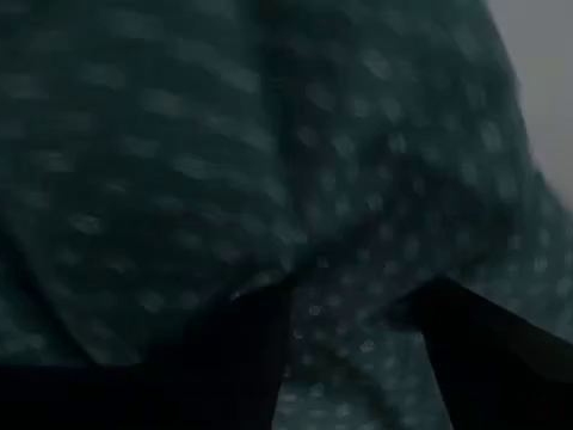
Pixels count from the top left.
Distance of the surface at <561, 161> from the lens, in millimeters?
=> ~100 mm
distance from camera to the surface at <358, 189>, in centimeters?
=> ~9.1 cm
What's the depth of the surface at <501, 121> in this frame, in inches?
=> ~3.6 in
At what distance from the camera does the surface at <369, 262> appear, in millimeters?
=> ~97 mm
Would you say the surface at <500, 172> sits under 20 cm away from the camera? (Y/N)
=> Y
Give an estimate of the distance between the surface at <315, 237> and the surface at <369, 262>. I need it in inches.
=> ~0.6 in
